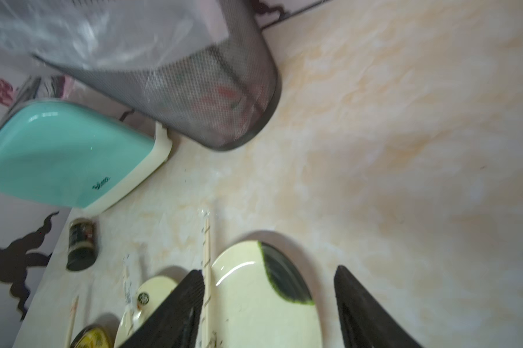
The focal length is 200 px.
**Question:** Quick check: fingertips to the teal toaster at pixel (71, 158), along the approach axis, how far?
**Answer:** 23cm

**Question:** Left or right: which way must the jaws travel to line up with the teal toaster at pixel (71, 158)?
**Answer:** Left

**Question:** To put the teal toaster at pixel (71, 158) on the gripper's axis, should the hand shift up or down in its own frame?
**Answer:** Down

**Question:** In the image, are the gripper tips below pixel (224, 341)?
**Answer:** No

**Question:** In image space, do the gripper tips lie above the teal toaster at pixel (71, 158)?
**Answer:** No

